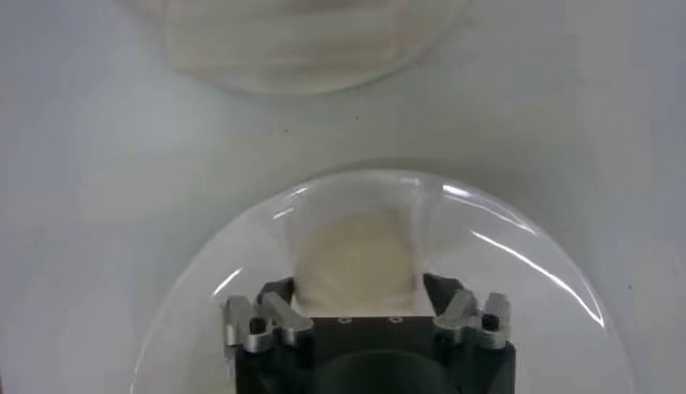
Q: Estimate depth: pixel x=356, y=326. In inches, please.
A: 6.1 in
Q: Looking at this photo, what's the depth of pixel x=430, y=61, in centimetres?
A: 25.8 cm
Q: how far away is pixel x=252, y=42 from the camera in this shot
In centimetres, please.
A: 25.4 cm
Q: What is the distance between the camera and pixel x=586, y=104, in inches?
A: 10.0 in
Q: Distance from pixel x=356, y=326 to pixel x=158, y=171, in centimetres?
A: 18.6 cm
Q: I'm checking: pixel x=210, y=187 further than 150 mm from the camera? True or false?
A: True
